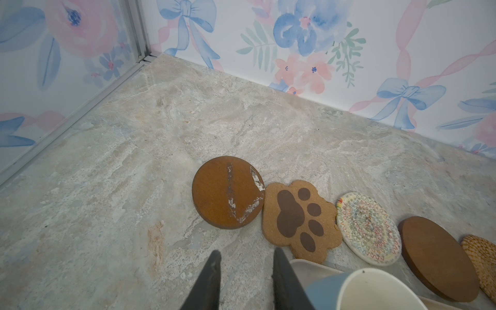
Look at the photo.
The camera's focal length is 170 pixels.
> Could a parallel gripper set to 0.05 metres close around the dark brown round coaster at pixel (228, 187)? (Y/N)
N
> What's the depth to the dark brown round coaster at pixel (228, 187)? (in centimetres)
25.9 centimetres
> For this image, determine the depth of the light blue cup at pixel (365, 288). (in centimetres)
15.0 centimetres
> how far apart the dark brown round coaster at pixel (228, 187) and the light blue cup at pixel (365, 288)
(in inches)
7.1 inches
